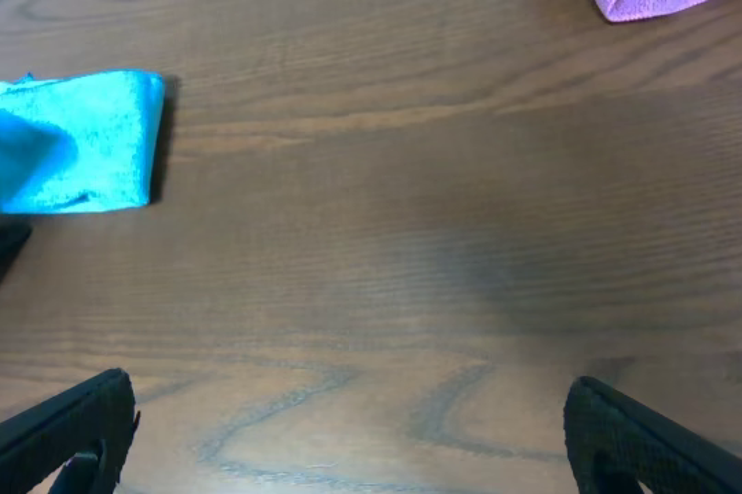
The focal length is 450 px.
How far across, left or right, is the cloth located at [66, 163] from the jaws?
left: 23.0 centimetres

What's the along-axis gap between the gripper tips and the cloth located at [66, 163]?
roughly 28.3 centimetres

